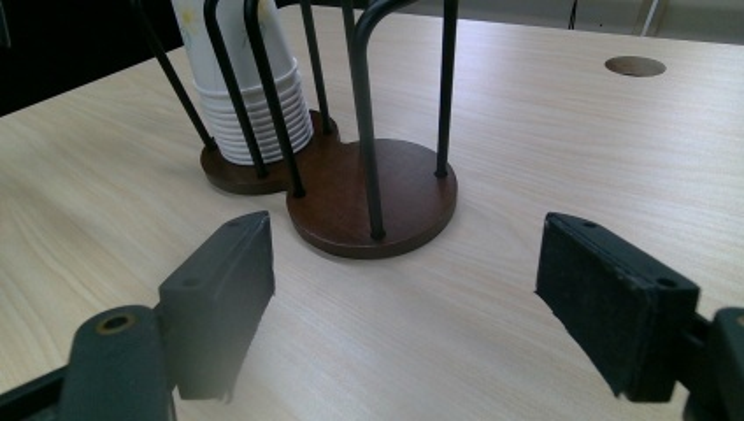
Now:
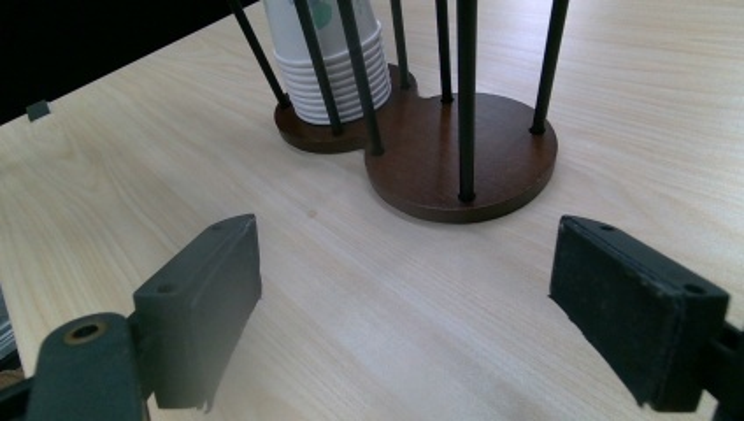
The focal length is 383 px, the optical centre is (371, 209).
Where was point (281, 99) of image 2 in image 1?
[208, 142]
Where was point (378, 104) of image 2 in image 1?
[298, 147]
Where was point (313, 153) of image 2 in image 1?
[238, 195]
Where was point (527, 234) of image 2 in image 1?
[431, 266]
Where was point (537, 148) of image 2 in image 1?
[441, 189]
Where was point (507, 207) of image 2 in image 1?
[414, 243]
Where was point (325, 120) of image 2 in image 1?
[248, 160]
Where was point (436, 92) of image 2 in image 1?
[354, 137]
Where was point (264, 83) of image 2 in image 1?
[190, 125]
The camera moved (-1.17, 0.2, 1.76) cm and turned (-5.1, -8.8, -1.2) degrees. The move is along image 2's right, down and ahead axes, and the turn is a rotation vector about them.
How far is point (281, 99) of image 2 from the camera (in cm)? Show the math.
Same point in image 1: (208, 142)
Lens distortion: small
Corrected for the turn = (208, 142) rotated by (5.1, 8.8, 1.2) degrees = (273, 108)
Shift in y = 108 - 99 = 9 px, too small to triangulate
Depth ≈ 28.1 cm
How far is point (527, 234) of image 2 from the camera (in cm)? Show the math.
Same point in image 1: (431, 266)
Lens distortion: small
Corrected for the turn = (431, 266) rotated by (5.1, 8.8, 1.2) degrees = (491, 235)
Shift in x = 491 - 527 = -36 px
Pixels from centre = 491 - 371 = 120 px
Depth = (focal length * move right - pixels from centre * move ahead) / shift = (383 * (-1.17) - 120 * 1.76) / (-36) = (-448.11 - 211.2) / (-36) = -659.31 / (-36) = 18.3 cm
